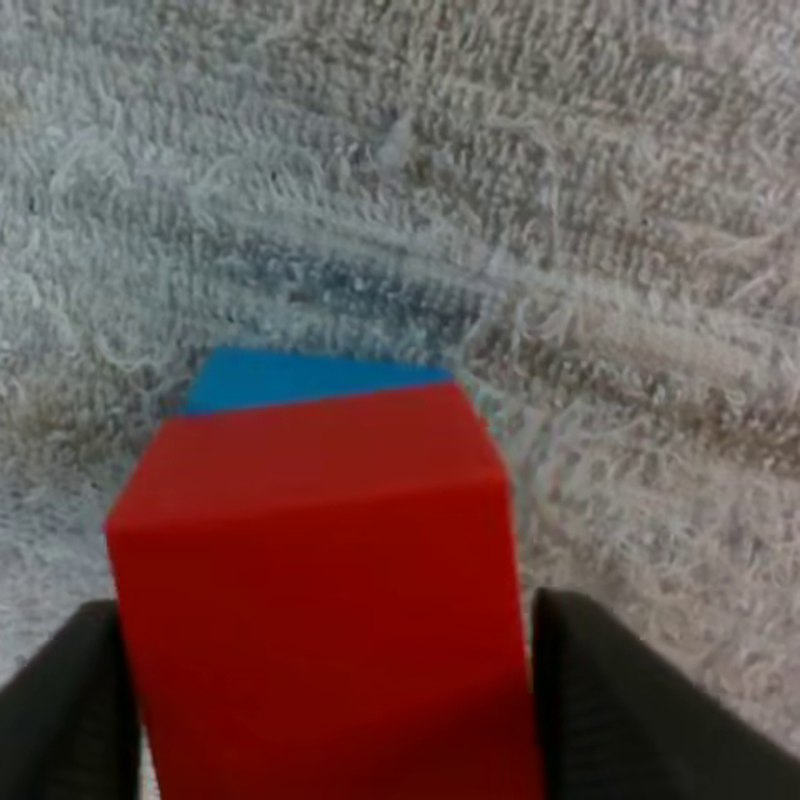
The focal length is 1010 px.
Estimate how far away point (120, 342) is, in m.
0.171
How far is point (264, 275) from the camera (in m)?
0.167
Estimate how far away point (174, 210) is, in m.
0.164
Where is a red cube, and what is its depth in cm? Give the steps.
Pixel: (312, 554)
Endpoints: (124, 630), (517, 587)
Apparent size = √((517 - 124)² + (630 - 587)²) = 395 px
Physical size ≈ 4.2 cm
Distance = focal length × physical size / apparent size = 1010 × 4.2 / 395 = 10.7 cm
